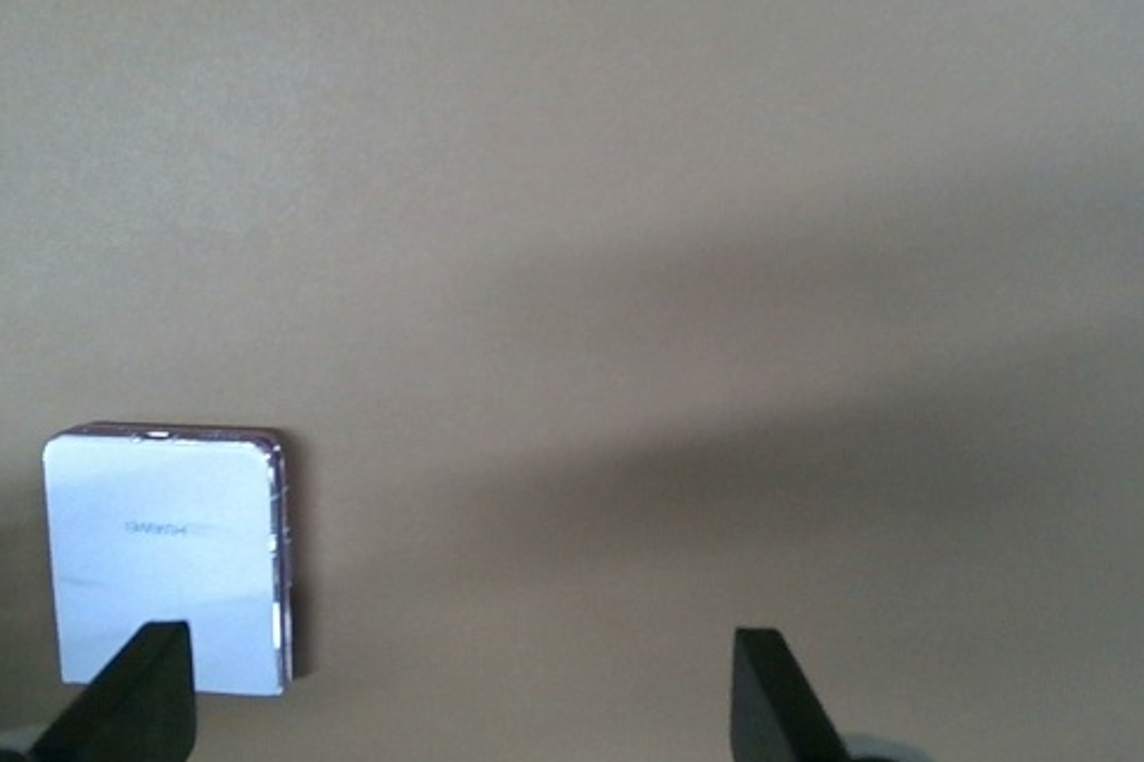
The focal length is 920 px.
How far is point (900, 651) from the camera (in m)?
0.299
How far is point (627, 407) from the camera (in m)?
0.292
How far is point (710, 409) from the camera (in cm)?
29.1
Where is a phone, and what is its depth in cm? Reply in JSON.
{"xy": [164, 513], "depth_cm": 28.7}
